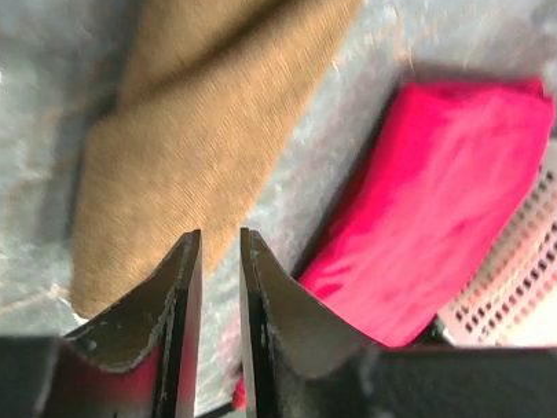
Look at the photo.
Find the depth of the point at column 79, row 266. (in millimetres) Leave out the unit. 180
What's the z-distance of the point at column 373, row 48 from the camera in millimetres? Leave out the unit. 246
please estimate depth for the point at column 0, row 305
(in millimetres) Leave out the unit. 196
What's the 3D distance the point at column 495, row 216 to the point at column 268, row 293 in millimetres? Leave out the unit. 373
Tell me if the point at column 268, row 293 is nearer to the camera than 70 mm. Reply YES or NO. NO
depth from camera for the point at column 517, row 120
(in millimetres) Leave out the unit. 361
i need the depth for the point at column 484, row 288
(in millimetres) Leave out the unit. 520
Camera distance of the point at column 495, row 216 in millimetres? Leave out the unit. 432
